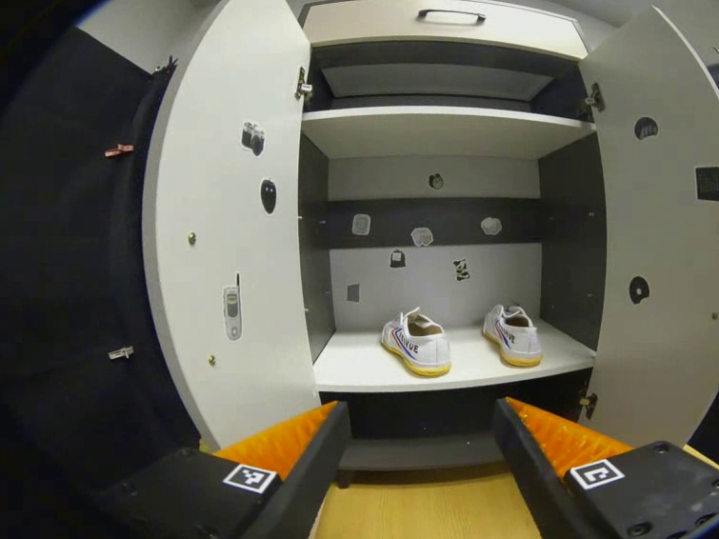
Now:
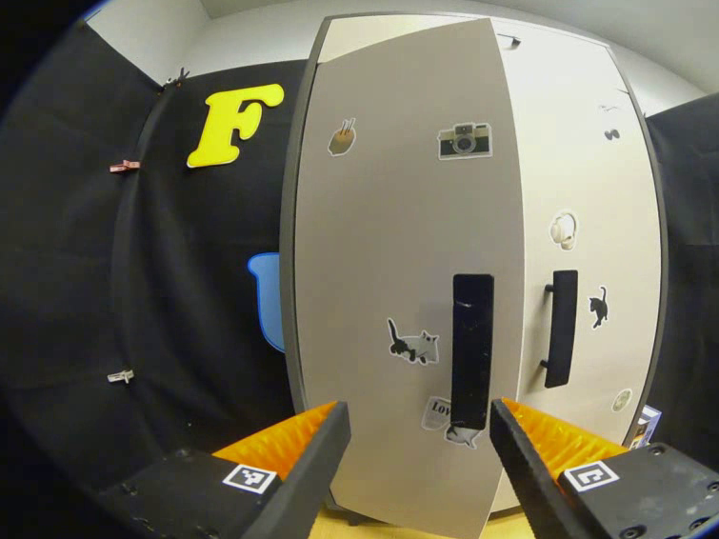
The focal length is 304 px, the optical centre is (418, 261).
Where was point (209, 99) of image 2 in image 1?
hidden
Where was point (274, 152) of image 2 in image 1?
hidden
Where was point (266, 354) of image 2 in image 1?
hidden
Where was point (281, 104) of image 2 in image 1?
hidden
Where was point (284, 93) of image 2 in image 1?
hidden
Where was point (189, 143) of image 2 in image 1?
hidden
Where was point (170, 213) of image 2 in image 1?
hidden
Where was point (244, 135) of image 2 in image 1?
hidden
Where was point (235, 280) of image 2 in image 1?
hidden
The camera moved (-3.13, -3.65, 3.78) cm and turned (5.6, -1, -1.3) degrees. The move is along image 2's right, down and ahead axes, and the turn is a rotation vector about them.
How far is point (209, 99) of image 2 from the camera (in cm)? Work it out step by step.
Match in image 1: hidden, so can't triangulate
Depth ≈ 67.9 cm
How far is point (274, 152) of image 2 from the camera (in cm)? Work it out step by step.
Match in image 1: hidden, so can't triangulate
Depth ≈ 73.8 cm
